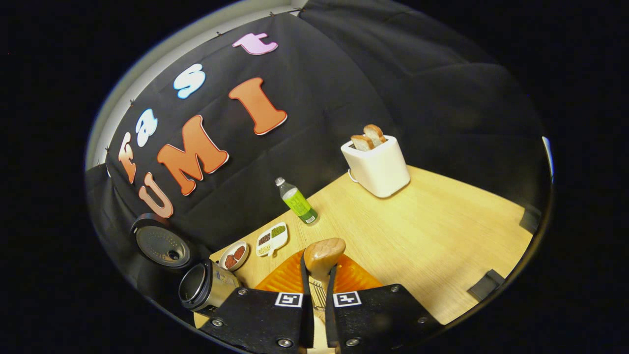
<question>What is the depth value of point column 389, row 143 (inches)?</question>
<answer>Approximately 14.1 inches</answer>
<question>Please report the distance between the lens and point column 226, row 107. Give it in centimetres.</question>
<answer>Approximately 56.6 centimetres</answer>
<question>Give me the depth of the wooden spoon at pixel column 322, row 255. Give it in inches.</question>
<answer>Approximately 4.0 inches</answer>
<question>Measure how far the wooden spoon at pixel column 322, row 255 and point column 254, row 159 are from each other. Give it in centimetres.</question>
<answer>Approximately 65.9 centimetres</answer>
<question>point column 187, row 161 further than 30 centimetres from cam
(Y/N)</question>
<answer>Y</answer>
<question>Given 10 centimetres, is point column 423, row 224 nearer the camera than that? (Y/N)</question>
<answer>N</answer>
